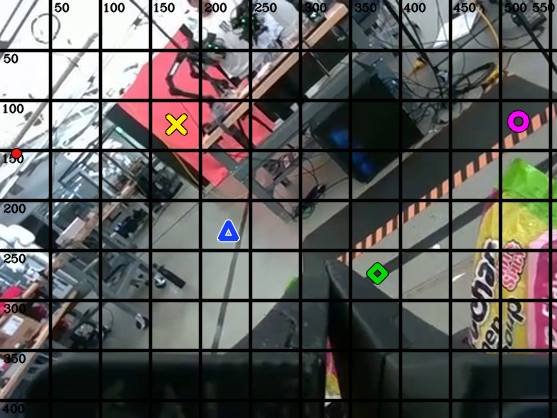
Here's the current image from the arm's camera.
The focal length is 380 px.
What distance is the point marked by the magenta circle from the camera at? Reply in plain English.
Around 1.68 m.
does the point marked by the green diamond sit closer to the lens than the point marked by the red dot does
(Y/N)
Y
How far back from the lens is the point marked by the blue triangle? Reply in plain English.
I'd say 3.48 m.
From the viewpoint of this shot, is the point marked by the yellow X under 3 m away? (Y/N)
N
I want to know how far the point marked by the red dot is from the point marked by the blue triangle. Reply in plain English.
Somewhere around 3.11 m.
